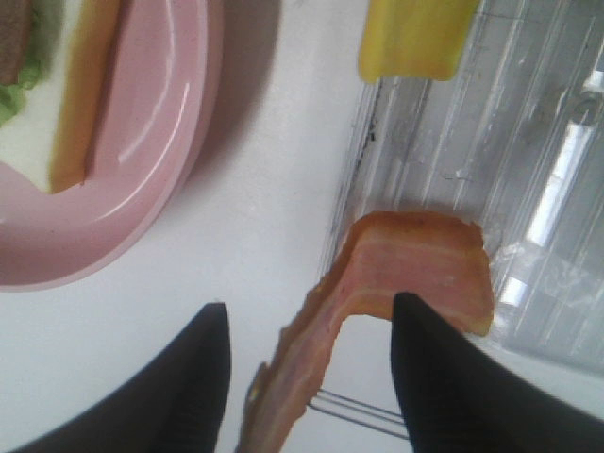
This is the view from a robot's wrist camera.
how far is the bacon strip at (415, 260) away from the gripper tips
66 mm away.

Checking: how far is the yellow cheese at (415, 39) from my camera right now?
Approximately 121 mm.

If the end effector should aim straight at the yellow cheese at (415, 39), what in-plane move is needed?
29 mm right and 70 mm up, roughly.

